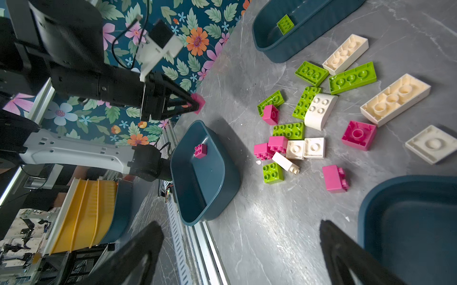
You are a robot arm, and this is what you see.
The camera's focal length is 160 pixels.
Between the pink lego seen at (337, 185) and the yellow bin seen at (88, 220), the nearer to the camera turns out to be the pink lego.
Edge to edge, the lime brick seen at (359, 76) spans 0.035 m.
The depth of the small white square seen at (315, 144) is 0.272 m.
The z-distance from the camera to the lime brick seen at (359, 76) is 0.264 m.
